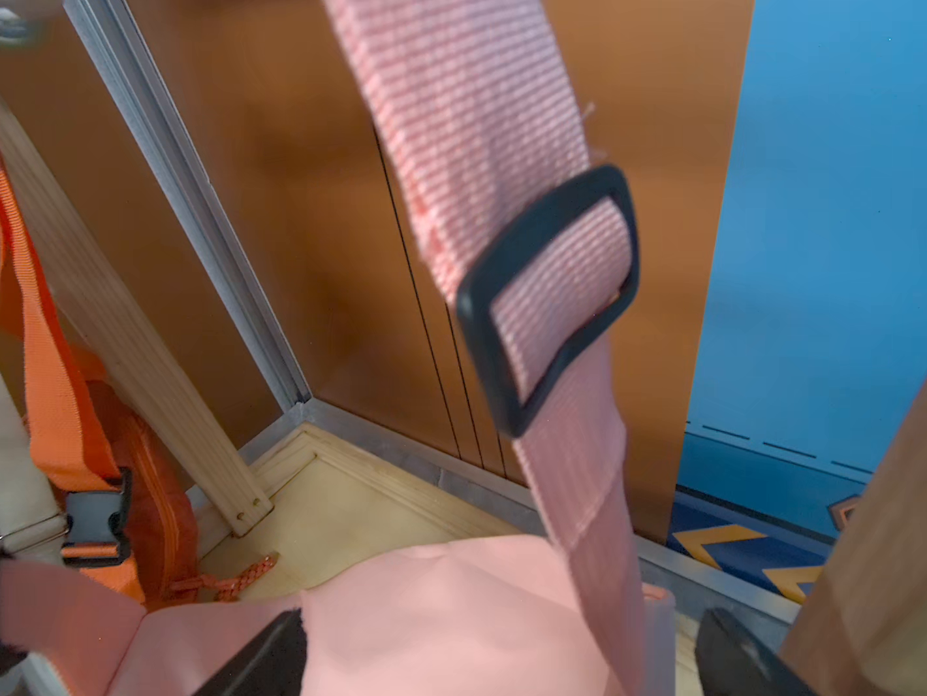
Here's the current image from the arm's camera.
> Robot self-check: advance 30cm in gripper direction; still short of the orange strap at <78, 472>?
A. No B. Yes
A
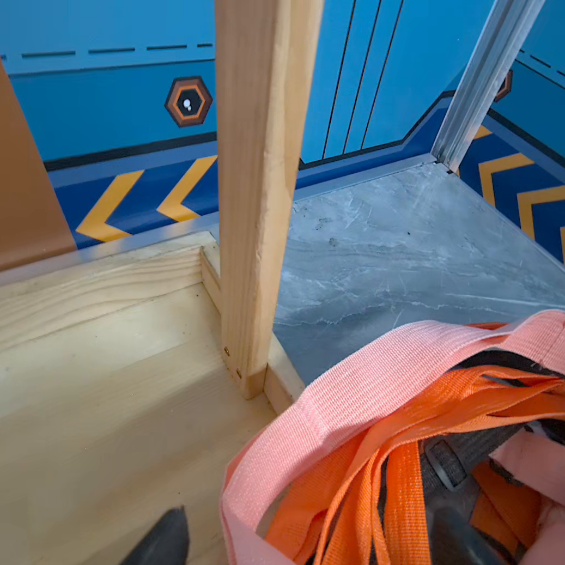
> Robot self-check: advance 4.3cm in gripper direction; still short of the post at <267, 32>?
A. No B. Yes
B
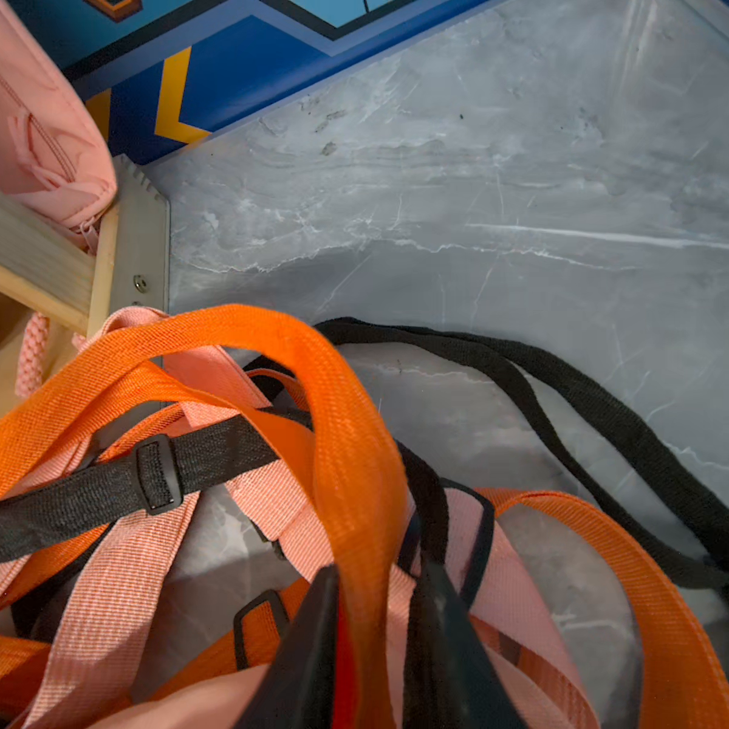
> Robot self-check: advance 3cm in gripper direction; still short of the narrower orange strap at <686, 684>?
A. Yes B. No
B
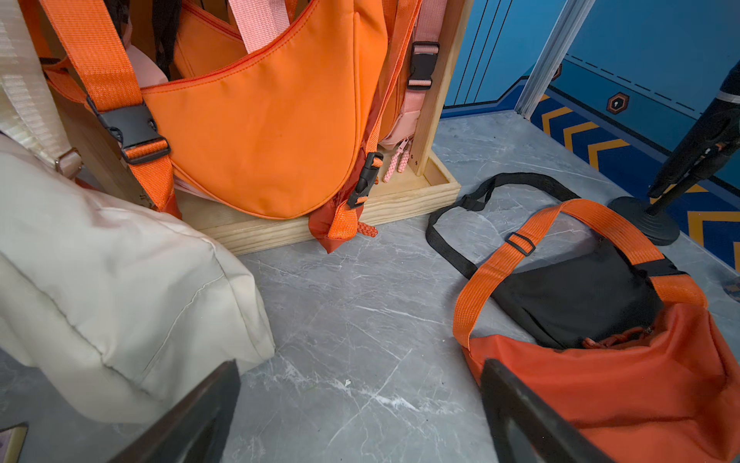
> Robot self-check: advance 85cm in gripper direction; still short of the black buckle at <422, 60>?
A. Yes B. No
B
